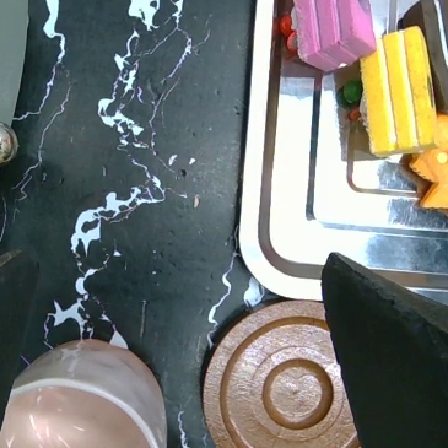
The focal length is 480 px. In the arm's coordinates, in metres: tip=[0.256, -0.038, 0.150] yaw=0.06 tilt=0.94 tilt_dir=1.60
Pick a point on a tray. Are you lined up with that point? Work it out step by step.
Tray: at (318, 198)
Where the gripper would land if lowered straight down: (171, 250)
Offset right in the image ≈ 0.087 m
Offset up in the image ≈ 0.031 m
Image right, in the arm's axes = (cos(yaw), sin(yaw)) = (cos(0.06), sin(0.06)) = (0.998, 0.060)
Image up, in the arm's axes = (-sin(yaw), cos(yaw)) = (-0.060, 0.998)
Move = offset right × image right + offset up × image up = 0.087 × (0.998, 0.060) + 0.031 × (-0.060, 0.998) = (0.085, 0.036) m
New position = tip + move = (0.256, -0.038) + (0.085, 0.036) = (0.341, -0.002) m
Length of the move = √(0.085² + 0.036²) = 0.092 m
Lined up (within 0.02 m)? 0.092 ≥ 0.02, so no
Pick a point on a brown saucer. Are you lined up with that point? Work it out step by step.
Brown saucer: at (274, 400)
Where the gripper would land if lowered straight down: (171, 250)
Offset right in the image ≈ 0.059 m
Offset up in the image ≈ -0.086 m
Image right, in the arm's axes = (cos(yaw), sin(yaw)) = (cos(0.06), sin(0.06)) = (0.998, 0.060)
Image up, in the arm's axes = (-sin(yaw), cos(yaw)) = (-0.060, 0.998)
Move = offset right × image right + offset up × image up = 0.059 × (0.998, 0.060) + (-0.086) × (-0.060, 0.998) = (0.064, -0.082) m
New position = tip + move = (0.256, -0.038) + (0.064, -0.082) = (0.320, -0.120) m
Length of the move = √(0.064² + (-0.082)²) = 0.104 m
Lined up (within 0.02 m)? 0.104 ≥ 0.02, so no
